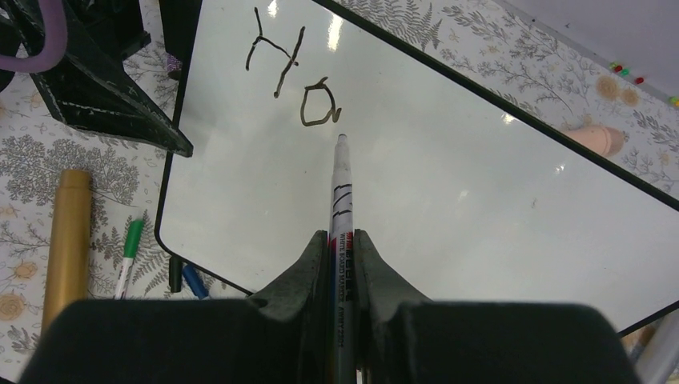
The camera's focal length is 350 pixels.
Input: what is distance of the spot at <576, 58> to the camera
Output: roughly 52.3 centimeters
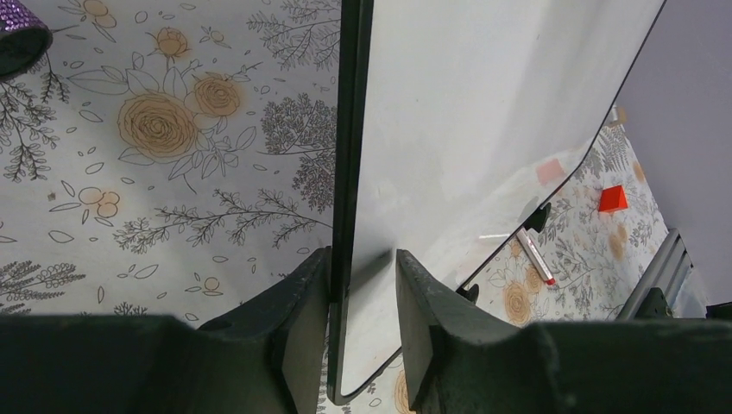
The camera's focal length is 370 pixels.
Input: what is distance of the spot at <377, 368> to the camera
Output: roughly 21.7 centimeters
